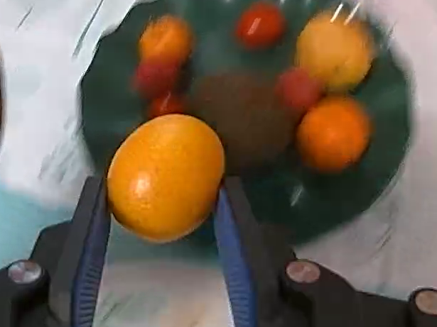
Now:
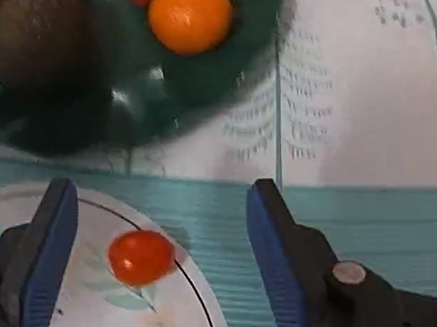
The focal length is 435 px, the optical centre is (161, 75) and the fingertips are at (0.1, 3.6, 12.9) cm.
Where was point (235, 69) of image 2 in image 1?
[366, 193]
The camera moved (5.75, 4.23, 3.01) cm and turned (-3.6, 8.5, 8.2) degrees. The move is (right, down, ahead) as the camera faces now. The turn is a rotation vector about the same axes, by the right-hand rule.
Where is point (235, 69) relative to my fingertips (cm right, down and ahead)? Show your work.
Match in image 1: (366, 193)
Lens distortion: too large to triangulate
Depth ≈ 22.9 cm
Right of the camera = (x - centre x) * depth / focal length = (235 - 161) * 22.9 / 435 = 3.9 cm
Down from the camera = (y - centre y) * depth / focal length = (69 - 75) * 22.9 / 435 = -0.3 cm
From the fingertips = (right, down, depth) - fingertips = (3.9, -0.3, 22.9) - (0.1, 3.6, 12.9) = (3.8, -3.9, 10.0) cm
Would closing now pinch that exact spot? no
